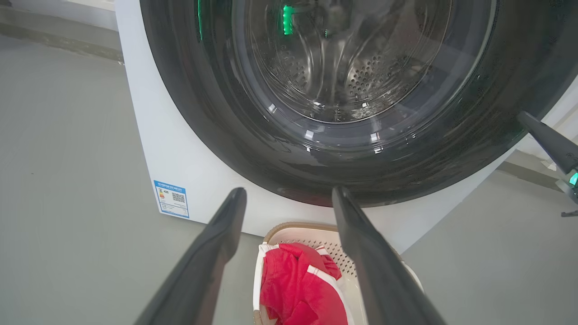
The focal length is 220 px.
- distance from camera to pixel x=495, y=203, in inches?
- 36.9 in
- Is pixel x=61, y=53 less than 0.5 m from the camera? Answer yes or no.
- no
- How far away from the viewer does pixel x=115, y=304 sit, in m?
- 0.414 m
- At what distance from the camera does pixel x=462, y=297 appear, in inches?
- 22.6 in
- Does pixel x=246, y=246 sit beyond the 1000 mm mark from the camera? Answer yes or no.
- no
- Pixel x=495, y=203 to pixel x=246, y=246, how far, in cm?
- 108.5 cm
